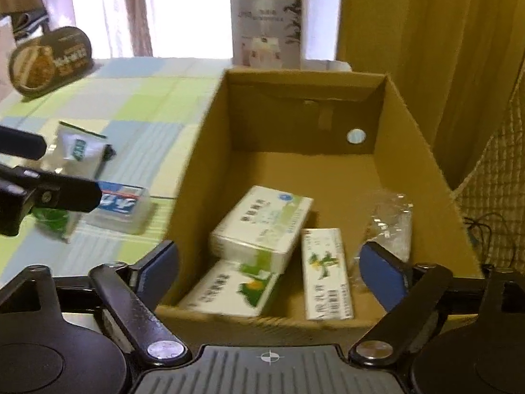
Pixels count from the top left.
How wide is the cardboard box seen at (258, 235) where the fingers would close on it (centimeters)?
About 7.3 centimeters.
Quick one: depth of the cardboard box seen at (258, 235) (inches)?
It's 12.7 inches away.
